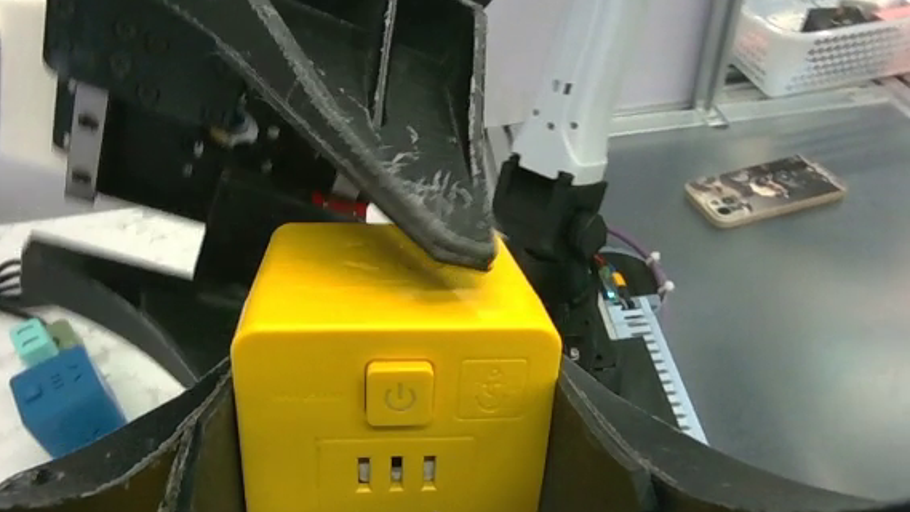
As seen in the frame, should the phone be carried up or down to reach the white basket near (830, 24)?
Up.

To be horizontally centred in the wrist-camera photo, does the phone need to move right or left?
Left.

